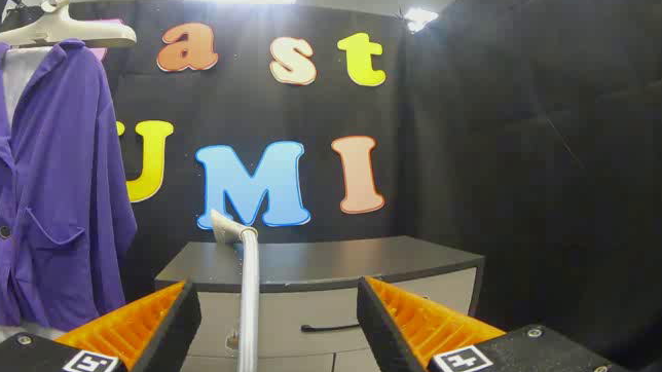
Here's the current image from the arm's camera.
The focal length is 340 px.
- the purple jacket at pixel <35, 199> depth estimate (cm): 35.7
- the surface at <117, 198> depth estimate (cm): 46.4
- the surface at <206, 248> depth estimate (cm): 65.4
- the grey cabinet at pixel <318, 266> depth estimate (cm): 55.3
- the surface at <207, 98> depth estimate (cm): 103.9
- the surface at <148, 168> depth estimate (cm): 94.8
